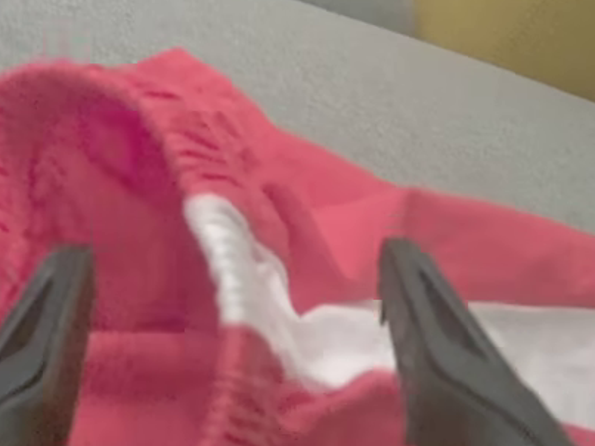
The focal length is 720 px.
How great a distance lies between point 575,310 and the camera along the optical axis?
214 millimetres

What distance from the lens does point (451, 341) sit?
88mm

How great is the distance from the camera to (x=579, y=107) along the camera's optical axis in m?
0.510

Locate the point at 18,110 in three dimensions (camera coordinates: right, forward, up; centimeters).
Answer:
(-5.3, 13.1, 2.1)

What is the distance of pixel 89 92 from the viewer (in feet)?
0.426

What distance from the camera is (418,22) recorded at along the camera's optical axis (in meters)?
0.749

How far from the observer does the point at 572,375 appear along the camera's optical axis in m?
0.208

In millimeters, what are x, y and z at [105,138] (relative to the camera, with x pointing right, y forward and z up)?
(-37, 135, 16)

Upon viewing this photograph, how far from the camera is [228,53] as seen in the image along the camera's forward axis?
301 millimetres

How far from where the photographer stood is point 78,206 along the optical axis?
5.39 inches

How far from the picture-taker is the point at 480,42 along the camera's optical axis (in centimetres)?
69.2

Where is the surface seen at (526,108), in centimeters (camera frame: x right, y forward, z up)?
(13.5, 44.2, 6.9)
